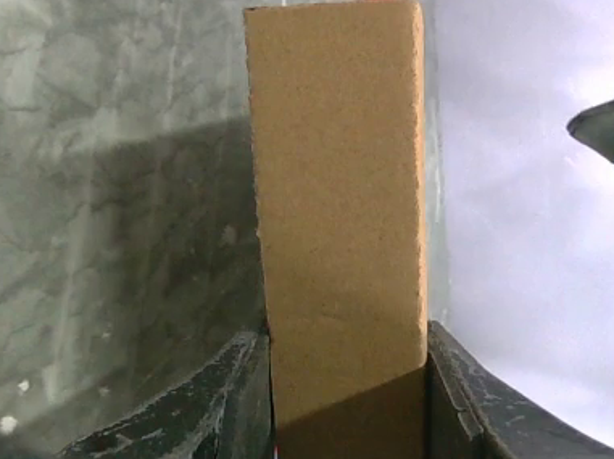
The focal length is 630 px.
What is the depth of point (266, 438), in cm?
12.2
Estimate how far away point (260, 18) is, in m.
0.104
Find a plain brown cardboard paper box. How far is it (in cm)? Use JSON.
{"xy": [337, 86], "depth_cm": 10.6}
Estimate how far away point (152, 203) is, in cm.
19.1
